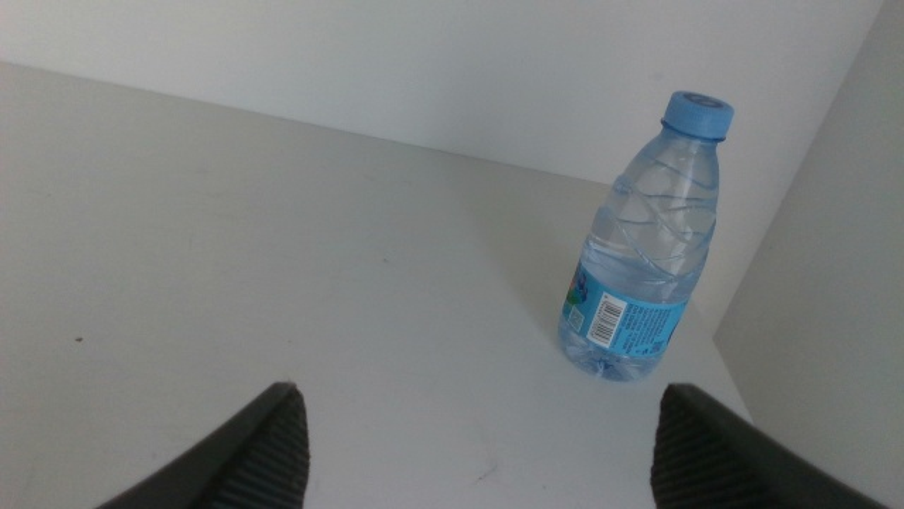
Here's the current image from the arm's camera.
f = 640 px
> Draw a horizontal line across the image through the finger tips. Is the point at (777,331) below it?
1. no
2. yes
1.
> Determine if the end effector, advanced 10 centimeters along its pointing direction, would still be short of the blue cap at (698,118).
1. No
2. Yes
2.
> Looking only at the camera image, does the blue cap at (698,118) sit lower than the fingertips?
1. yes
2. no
2.
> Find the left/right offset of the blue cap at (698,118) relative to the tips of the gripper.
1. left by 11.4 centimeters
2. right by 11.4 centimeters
2.
